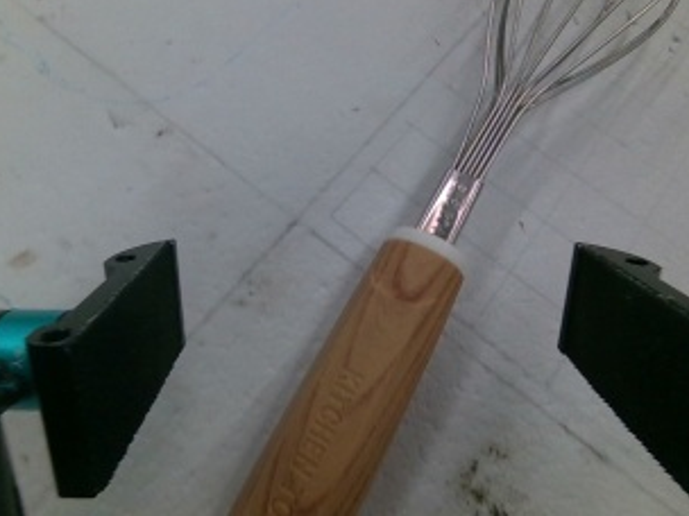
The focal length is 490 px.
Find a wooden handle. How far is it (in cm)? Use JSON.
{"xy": [359, 370], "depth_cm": 10.1}
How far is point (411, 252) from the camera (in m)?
0.11
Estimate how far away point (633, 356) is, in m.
0.08
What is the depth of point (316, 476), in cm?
9.5
